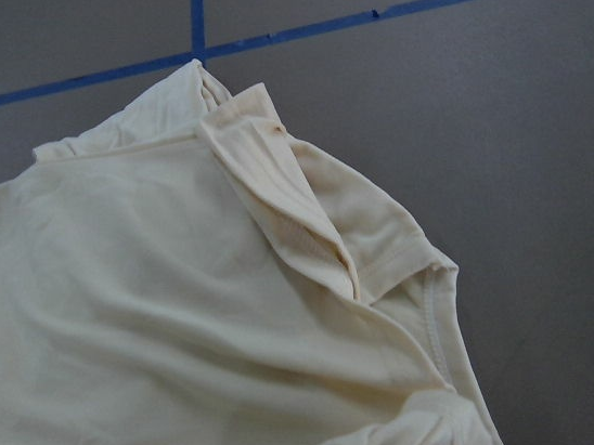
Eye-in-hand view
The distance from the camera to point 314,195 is 11.3 in.
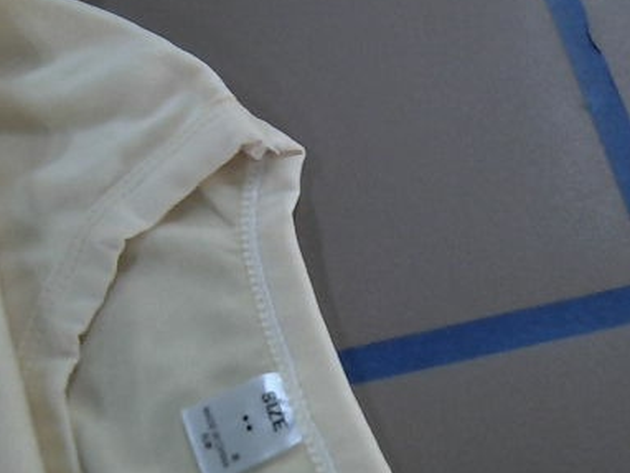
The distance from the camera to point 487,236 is 7.9 in.
